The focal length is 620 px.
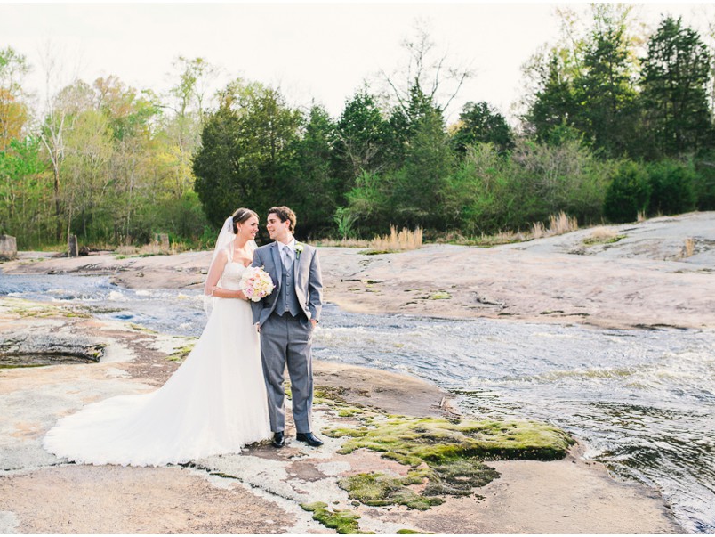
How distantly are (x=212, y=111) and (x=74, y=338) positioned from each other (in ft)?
101

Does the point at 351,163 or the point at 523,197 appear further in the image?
the point at 351,163

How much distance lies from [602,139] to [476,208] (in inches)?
515

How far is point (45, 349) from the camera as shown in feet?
26.7

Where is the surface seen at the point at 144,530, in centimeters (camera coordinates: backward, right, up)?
(-303, -104, -128)

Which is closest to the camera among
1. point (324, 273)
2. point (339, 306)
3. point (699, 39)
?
point (339, 306)

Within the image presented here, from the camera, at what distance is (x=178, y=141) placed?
39.0m

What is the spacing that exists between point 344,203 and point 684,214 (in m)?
15.3

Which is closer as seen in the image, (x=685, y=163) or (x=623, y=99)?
(x=685, y=163)

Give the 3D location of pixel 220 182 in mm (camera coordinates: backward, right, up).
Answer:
(-30115, -6676, 4190)

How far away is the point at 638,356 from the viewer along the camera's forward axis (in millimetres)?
8236

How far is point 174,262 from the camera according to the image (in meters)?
20.6

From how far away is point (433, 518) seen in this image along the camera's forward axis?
3301 millimetres

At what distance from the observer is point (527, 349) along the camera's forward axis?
29.1 feet

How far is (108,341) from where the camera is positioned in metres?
8.19

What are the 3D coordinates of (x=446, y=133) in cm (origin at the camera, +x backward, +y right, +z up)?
(-2933, 421, 637)

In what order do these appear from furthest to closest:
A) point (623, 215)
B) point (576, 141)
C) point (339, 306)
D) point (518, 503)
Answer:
point (576, 141) > point (623, 215) > point (339, 306) > point (518, 503)

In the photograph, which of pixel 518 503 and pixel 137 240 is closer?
pixel 518 503

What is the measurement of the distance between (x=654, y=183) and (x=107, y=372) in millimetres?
22845

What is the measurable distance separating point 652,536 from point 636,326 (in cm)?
754

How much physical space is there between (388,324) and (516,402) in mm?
4986

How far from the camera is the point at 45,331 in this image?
8.75 m

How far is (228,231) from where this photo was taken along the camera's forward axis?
4917 millimetres
